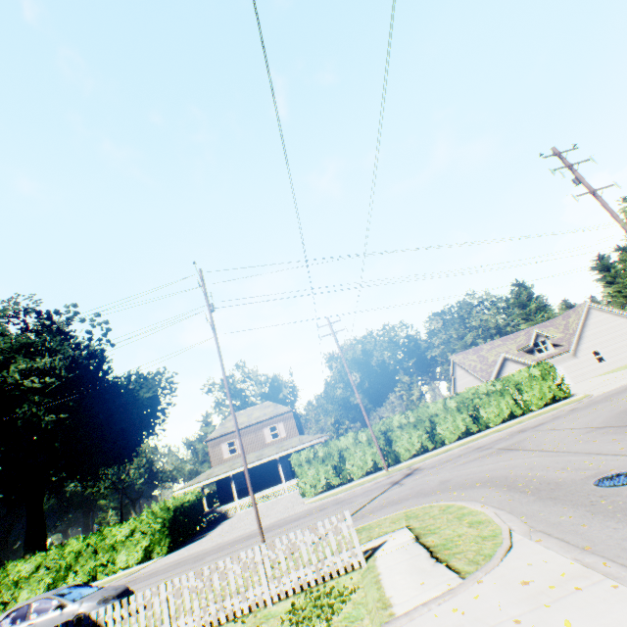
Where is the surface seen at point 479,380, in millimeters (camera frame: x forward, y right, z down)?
(36562, 19367, 7827)

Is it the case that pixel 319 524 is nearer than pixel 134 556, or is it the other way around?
pixel 319 524

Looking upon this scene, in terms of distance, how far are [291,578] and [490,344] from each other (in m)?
40.1

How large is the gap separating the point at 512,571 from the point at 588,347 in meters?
40.8

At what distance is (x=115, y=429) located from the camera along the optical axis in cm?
4816

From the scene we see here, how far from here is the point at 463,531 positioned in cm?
760

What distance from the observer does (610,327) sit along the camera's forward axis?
36188mm

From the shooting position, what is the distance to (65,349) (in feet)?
143

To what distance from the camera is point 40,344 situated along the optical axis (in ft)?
140

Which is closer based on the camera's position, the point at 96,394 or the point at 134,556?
the point at 134,556

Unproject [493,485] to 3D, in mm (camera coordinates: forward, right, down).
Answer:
(10484, 6012, 5750)

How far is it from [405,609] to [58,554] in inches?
1074

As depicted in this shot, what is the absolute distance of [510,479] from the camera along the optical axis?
1041 cm

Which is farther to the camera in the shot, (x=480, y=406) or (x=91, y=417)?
(x=91, y=417)

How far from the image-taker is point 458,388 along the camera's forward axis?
42.3 m

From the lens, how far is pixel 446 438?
23.5m

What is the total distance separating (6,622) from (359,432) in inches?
761

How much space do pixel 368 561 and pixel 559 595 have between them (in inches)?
181

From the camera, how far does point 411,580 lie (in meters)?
6.27

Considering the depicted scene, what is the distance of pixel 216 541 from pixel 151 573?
3643 mm

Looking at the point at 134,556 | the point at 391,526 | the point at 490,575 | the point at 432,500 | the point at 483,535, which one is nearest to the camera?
the point at 490,575

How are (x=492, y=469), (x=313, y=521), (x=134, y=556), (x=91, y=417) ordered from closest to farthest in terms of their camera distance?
1. (x=492, y=469)
2. (x=313, y=521)
3. (x=134, y=556)
4. (x=91, y=417)

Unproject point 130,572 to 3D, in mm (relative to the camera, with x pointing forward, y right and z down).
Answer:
(19328, -11265, 15976)
